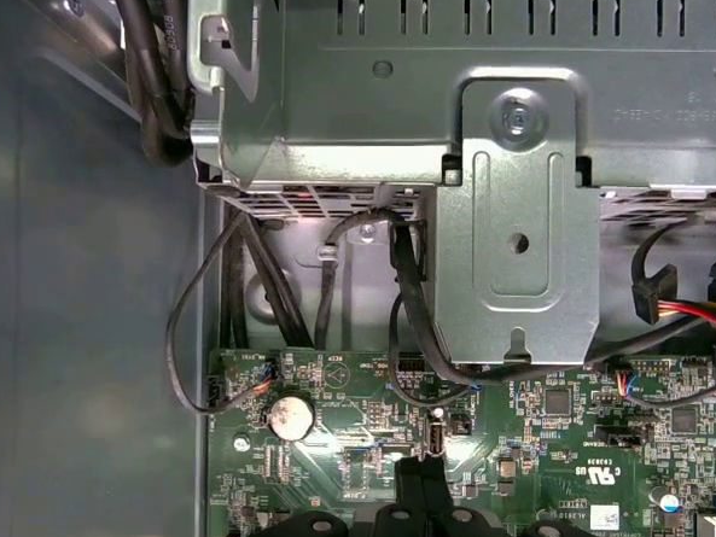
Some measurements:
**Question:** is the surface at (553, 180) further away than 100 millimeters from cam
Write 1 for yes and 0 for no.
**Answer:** 1

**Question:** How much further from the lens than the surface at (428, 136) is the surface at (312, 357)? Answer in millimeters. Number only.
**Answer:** 81

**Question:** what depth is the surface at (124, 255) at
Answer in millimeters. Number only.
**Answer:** 147

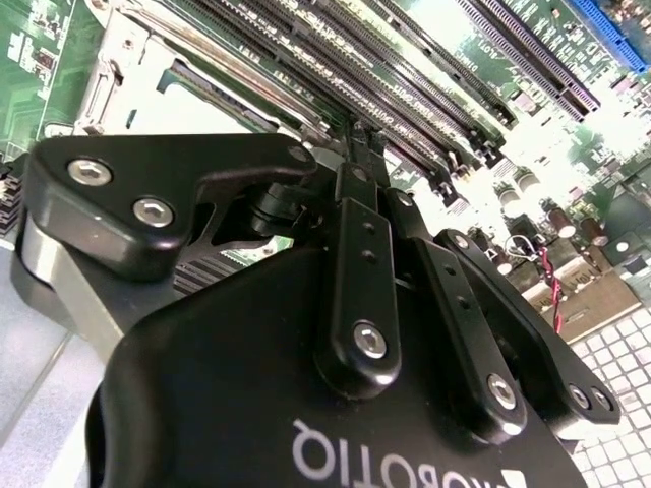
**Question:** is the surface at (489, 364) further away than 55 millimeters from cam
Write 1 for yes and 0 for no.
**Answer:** 1

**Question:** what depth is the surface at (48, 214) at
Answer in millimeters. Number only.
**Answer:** 71

